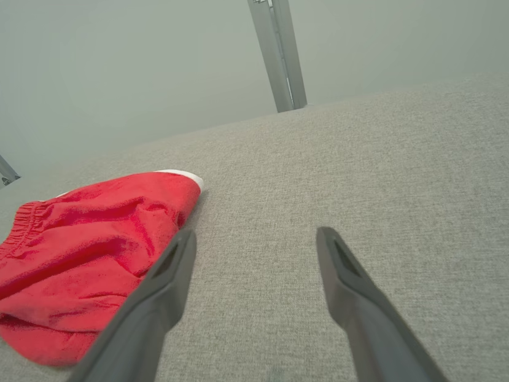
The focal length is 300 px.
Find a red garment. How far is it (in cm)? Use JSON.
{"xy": [45, 292], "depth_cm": 20.0}
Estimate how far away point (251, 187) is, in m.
0.273
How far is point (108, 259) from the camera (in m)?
0.215
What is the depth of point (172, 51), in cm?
63.4
